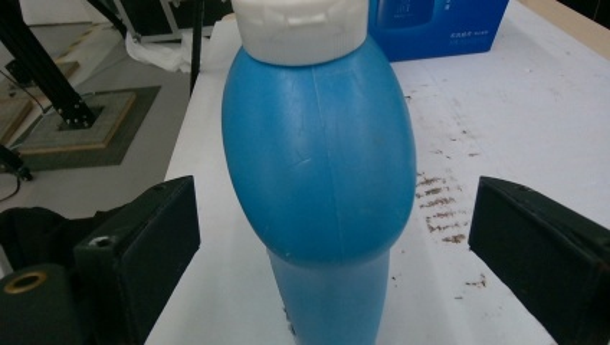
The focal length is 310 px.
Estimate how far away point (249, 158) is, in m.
0.077
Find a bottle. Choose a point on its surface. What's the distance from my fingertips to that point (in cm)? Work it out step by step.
Where the fingertips would meet: at (328, 196), depth ≈ 11.2 cm
Bottle: at (318, 135), depth ≈ 7.1 cm
Forward = object depth - fingertip depth = 7.1 - 11.2 = -4.1 cm
Right of the fingertips ≈ -0.6 cm
Down from the fingertips ≈ -1.7 cm
Total distance = sqrt(forward^2 + right^2 + down^2) = sqrt((-4.1)^2 + (-0.6)^2 + (-1.7)^2) = 4.5 cm
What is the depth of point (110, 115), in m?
1.484
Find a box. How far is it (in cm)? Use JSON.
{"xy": [420, 29], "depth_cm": 37.2}
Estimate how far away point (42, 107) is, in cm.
158.6
